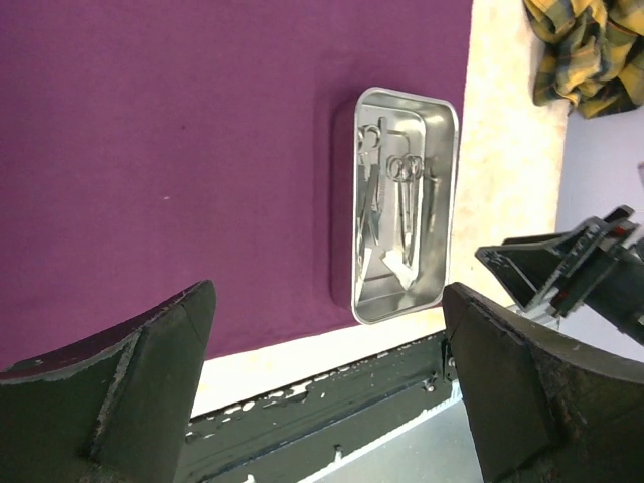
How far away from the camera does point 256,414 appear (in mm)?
398

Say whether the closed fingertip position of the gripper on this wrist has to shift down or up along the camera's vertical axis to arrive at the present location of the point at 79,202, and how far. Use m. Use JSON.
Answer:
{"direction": "up", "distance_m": 0.047}

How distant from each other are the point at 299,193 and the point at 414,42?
234mm

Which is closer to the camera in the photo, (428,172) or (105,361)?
(105,361)

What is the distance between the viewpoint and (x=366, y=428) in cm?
49.8

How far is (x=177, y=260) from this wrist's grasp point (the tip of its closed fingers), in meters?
0.216

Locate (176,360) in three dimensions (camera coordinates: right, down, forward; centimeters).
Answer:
(-4.3, 3.4, 11.3)

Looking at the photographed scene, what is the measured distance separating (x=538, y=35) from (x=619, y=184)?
1.080 feet

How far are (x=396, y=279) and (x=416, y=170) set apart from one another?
0.136 meters

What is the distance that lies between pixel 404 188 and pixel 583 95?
51.1cm

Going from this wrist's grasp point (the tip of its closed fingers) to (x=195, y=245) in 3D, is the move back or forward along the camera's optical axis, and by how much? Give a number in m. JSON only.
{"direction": "forward", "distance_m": 0.184}

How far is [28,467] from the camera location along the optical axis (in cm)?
6.3

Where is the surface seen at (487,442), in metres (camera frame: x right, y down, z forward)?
(0.044, 0.055, 0.108)

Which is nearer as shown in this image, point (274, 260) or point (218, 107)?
point (218, 107)

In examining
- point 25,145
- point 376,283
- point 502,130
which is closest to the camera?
point 25,145

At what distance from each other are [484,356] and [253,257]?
0.930ft

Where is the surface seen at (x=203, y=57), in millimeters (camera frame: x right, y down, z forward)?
(-100, -149, 315)

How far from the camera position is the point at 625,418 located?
58 mm

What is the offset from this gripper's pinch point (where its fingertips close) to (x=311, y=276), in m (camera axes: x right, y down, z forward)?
(-0.017, 0.016, 0.263)

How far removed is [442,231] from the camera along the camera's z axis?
49.3cm

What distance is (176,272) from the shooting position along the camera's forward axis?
32.6 centimetres

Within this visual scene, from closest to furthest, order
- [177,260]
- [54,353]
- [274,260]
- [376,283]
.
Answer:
[54,353], [177,260], [274,260], [376,283]

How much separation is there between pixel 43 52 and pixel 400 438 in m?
0.569

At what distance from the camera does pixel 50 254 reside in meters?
0.271

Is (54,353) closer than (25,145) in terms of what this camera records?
Yes

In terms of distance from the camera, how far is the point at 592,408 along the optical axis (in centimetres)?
6.5

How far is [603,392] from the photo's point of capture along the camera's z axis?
6.2 centimetres
